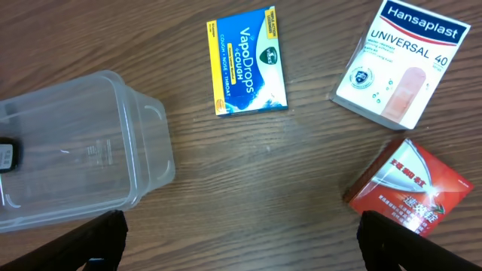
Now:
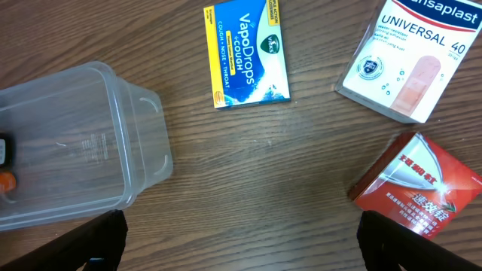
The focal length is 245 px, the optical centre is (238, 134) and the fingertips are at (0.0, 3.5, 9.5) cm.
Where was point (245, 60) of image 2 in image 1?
[245, 70]
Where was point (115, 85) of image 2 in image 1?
[124, 93]
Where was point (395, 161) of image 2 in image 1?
[386, 165]
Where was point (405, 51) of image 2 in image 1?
[393, 63]
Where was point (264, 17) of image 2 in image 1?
[263, 31]
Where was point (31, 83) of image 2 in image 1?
[41, 91]
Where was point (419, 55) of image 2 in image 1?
[405, 66]
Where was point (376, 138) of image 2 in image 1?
[369, 144]
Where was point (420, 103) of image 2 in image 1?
[408, 111]
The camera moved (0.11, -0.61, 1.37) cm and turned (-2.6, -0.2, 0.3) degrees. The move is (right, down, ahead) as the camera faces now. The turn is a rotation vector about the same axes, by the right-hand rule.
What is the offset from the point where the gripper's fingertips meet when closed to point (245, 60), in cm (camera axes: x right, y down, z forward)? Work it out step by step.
Same point in image 1: (245, 70)
Lens distortion: small
Without the rotation = (245, 70) rotated by (2.6, 0.2, -0.3) degrees = (246, 58)
Shift in y = 58 - 60 = -2 px, too small to triangulate
Depth ≈ 25.4 cm
Right of the camera = (x - centre x) × depth / focal length = (245 - 238) × 25.4 / 245 = 0.7 cm
Down from the camera = (y - centre y) × depth / focal length = (60 - 134) × 25.4 / 245 = -7.7 cm
From the fingertips = (right, down, depth) - fingertips = (0.7, -7.7, 25.4) - (0.0, 3.5, 9.5) = (0.7, -11.2, 15.9) cm
If I closed now, would that point be between the fingertips? no
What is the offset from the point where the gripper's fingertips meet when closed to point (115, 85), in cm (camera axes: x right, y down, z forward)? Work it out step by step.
Same point in image 1: (124, 93)
Lens distortion: small
Without the rotation = (124, 93) rotated by (2.6, 0.2, -0.3) degrees = (124, 82)
Shift in x = 124 - 115 = 9 px, too small to triangulate
Depth ≈ 20.8 cm
Right of the camera = (x - centre x) × depth / focal length = (115 - 238) × 20.8 / 245 = -10.4 cm
Down from the camera = (y - centre y) × depth / focal length = (85 - 134) × 20.8 / 245 = -4.2 cm
From the fingertips = (right, down, depth) - fingertips = (-10.4, -4.2, 20.8) - (0.0, 3.5, 9.5) = (-10.4, -7.7, 11.3) cm
If I closed now, would that point be between the fingertips? no
